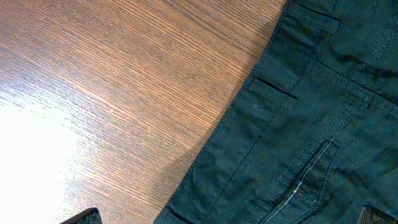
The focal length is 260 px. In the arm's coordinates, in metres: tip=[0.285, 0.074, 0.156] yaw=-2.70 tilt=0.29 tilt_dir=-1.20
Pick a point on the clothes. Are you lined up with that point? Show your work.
Clothes: at (361, 104)
Where the gripper would land: (228, 133)
Gap right in the image ≈ 0.133 m
Gap up in the image ≈ 0.031 m
Image right, in the arm's axes = (cos(yaw), sin(yaw)) = (cos(-2.70), sin(-2.70)) = (-0.904, -0.427)
Image up, in the arm's axes = (-sin(yaw), cos(yaw)) = (0.427, -0.904)
Move = gap right * image right + gap up * image up = 0.133 * (-0.904, -0.427) + 0.031 * (0.427, -0.904) = (-0.107, -0.085) m
Target = tip + move = (0.285, 0.074) + (-0.107, -0.085) = (0.178, -0.011) m
Length of the move = sqrt((-0.107)^2 + (-0.085)^2) = 0.137 m
Lined up (within 0.02 m)? 0.137 >= 0.02, so no
